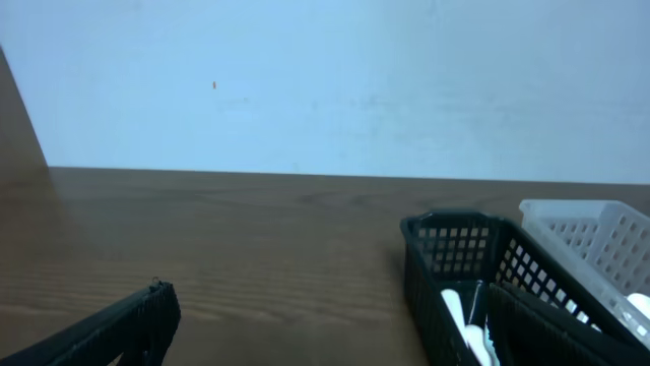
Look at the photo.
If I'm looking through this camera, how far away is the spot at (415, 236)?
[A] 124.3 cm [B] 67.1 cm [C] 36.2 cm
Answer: [C] 36.2 cm
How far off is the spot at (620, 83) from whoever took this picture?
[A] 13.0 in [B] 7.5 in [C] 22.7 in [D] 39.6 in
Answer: [C] 22.7 in
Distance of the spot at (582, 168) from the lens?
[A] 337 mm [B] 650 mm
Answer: [B] 650 mm
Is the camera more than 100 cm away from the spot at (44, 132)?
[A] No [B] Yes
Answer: [A] No
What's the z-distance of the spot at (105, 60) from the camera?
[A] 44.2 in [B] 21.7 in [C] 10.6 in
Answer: [B] 21.7 in
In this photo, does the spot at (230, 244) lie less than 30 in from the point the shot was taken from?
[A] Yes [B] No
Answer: [A] Yes
